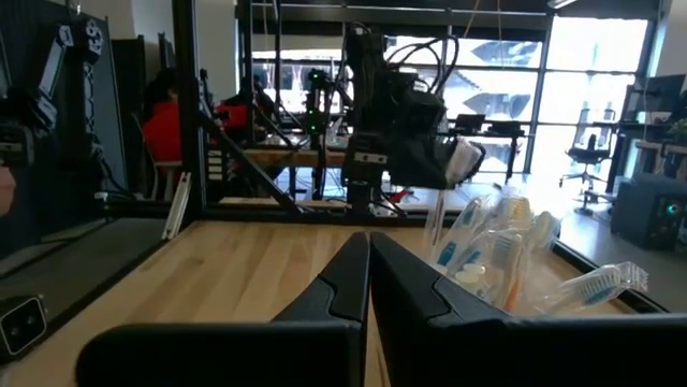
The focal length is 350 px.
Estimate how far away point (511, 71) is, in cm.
410.7
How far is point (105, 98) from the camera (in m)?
3.00
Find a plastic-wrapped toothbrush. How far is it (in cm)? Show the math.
Position in the image: (595, 288)
Edges: (586, 274), (595, 304)
Apparent span = √((595 - 586)² + (304 - 274)²) = 31 px
Actual span ≈ 2.0 cm
Distance = focal length × actual span / apparent span = 350 × 2.0 / 31 = 22.6 cm
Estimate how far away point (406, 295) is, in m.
0.07
